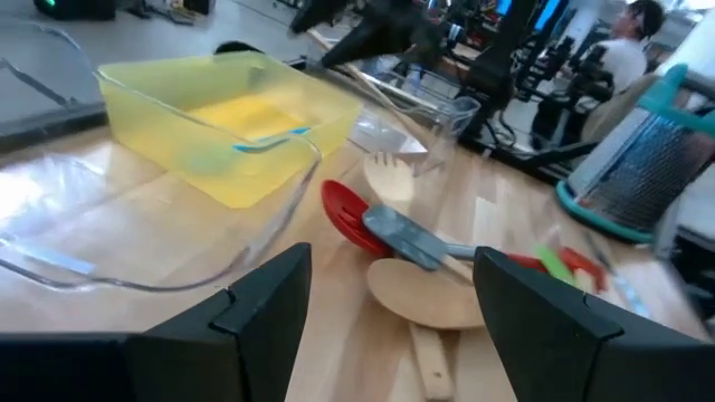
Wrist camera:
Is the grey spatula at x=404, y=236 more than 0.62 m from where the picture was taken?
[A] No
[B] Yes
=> [A] No
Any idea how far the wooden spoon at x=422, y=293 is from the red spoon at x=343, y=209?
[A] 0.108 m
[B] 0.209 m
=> [A] 0.108 m
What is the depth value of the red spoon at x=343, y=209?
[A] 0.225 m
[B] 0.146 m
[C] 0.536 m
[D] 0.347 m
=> [D] 0.347 m
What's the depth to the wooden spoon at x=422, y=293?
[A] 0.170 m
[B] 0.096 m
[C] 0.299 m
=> [C] 0.299 m
